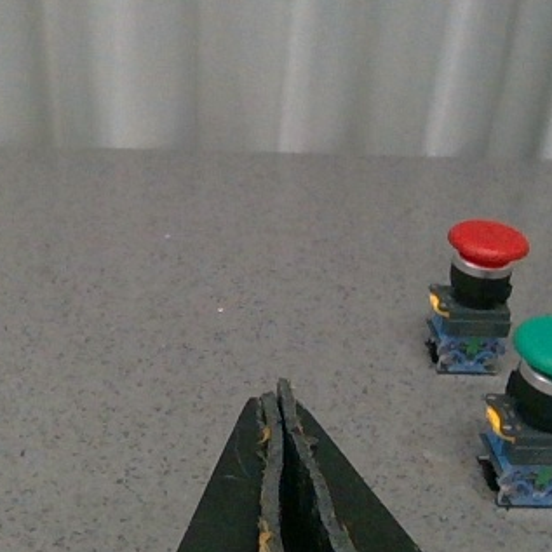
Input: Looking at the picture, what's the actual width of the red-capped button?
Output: Around 3.7 centimetres, I'd say.
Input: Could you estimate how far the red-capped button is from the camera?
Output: I'd say 34.0 centimetres.
